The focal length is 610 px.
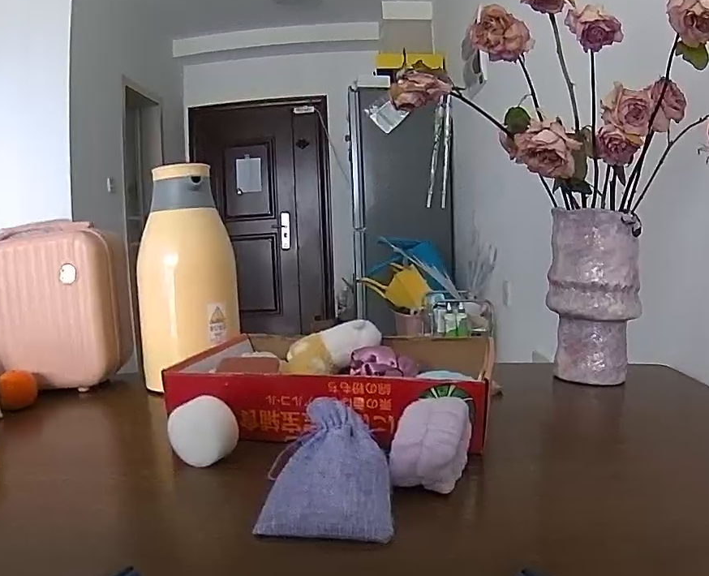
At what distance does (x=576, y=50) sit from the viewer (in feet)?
4.421

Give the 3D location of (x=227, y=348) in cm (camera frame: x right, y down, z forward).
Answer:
(-15.9, 7.4, 74.5)

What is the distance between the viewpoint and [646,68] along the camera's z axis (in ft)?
3.225

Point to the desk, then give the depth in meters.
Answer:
(613, 495), 0.436 meters

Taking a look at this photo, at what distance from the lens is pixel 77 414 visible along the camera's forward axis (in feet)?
2.317

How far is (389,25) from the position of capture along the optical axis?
3911 millimetres

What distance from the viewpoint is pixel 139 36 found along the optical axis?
12.626 feet

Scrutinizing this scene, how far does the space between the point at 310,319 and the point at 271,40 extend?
7.867ft

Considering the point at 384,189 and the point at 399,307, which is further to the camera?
the point at 384,189

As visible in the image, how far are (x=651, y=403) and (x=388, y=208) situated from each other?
2.774 metres

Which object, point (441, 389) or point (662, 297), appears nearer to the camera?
point (441, 389)

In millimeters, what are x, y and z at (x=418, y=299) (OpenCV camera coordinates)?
(308, 54, 2932)

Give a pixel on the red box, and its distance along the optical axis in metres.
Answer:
[259,416], 0.578 metres

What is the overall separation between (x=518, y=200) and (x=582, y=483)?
1629 mm

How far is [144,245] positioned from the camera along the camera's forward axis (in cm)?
80.0

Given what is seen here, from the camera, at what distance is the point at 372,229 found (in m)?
3.416

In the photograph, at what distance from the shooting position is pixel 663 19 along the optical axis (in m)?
0.882

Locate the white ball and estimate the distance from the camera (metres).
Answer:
[204, 432], 0.507 metres

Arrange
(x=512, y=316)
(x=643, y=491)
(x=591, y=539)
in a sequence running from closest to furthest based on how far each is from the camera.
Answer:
(x=591, y=539), (x=643, y=491), (x=512, y=316)

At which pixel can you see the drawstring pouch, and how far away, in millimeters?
(329, 474), 407 millimeters

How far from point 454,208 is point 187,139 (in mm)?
2689
